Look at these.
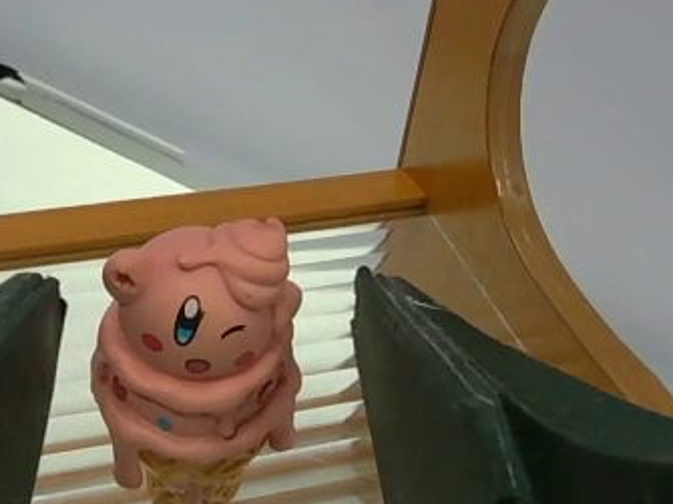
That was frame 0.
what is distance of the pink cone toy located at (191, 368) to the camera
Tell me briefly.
The camera is 12.9 cm from the pink cone toy located at (191, 368).
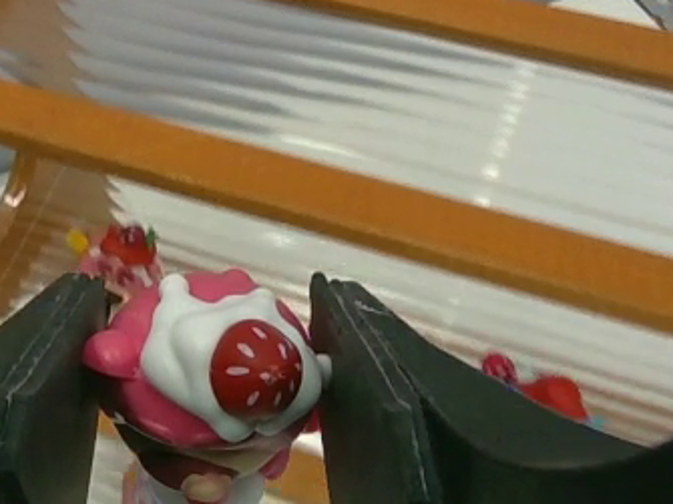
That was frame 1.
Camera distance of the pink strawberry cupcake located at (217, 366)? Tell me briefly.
Its depth is about 10.9 cm.
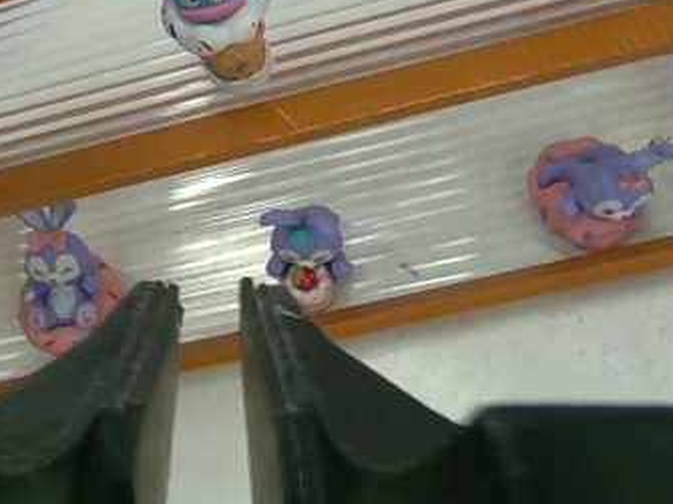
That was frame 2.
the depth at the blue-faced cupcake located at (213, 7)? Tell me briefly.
Estimated at 27.8 cm.
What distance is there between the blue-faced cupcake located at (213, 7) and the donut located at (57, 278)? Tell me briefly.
20.8 cm or so.
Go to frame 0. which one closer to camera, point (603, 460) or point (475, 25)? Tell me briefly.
Point (603, 460) is nearer the lens.
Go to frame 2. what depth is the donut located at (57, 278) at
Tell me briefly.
42.1 cm from the camera.
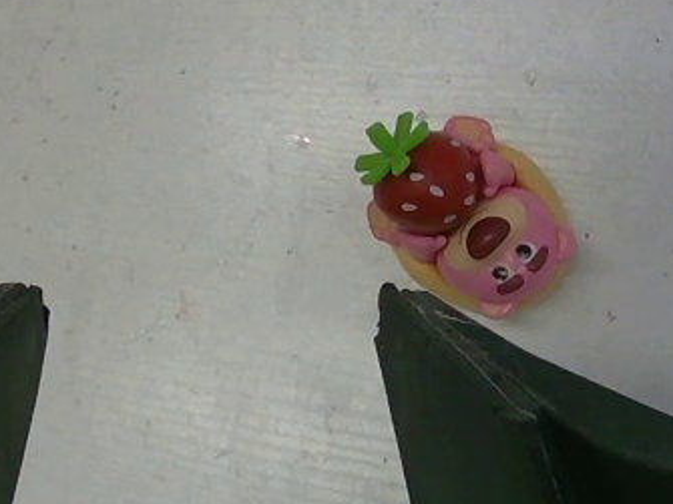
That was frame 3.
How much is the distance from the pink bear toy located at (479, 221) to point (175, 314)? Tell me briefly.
approx 12.4 cm
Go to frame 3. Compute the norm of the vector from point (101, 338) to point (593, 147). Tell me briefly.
It's about 19.3 cm.
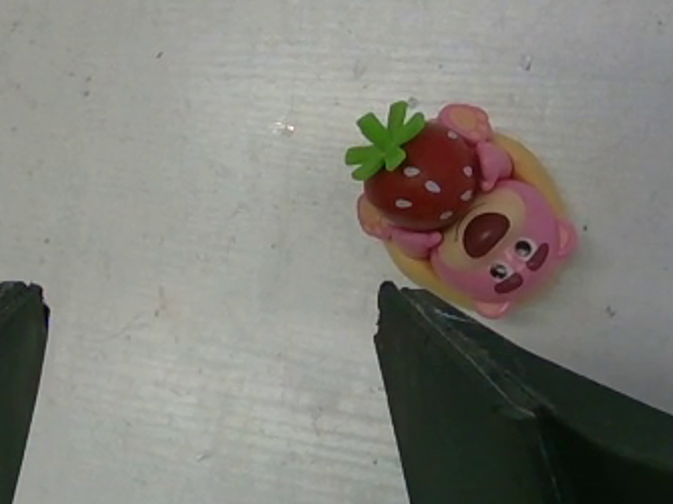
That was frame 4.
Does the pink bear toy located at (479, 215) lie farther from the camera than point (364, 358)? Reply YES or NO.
NO
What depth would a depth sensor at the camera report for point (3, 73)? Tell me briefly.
Depth: 29.8 cm.
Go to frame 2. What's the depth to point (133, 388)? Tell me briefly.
I'd estimate 8.9 cm.
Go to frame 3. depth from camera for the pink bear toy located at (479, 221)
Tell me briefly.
The pink bear toy located at (479, 221) sits about 23.9 cm away.
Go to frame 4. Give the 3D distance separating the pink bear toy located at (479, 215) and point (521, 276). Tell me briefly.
approx 2.0 cm
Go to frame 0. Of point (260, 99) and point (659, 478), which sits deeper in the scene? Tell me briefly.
It would be point (260, 99).
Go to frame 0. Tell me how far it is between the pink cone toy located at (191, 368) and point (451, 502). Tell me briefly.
I get 4.6 cm.
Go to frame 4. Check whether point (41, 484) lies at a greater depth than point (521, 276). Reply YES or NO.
YES
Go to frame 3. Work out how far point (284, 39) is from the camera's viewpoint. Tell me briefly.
The camera is 29.3 cm from point (284, 39).
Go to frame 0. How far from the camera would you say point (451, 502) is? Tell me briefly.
The depth is 10.6 cm.
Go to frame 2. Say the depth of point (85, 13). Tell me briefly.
Estimated at 36.1 cm.
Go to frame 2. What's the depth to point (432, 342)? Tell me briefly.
Somewhere near 44.0 cm.
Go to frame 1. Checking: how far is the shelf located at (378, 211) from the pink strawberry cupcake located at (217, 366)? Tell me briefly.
About 11.8 cm, straight-line.
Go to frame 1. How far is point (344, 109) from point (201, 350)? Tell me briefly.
It comes to 15.4 cm.
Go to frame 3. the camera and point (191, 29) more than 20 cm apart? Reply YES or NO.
YES
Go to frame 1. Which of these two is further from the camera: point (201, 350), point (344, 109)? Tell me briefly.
Point (344, 109) sits farther back.
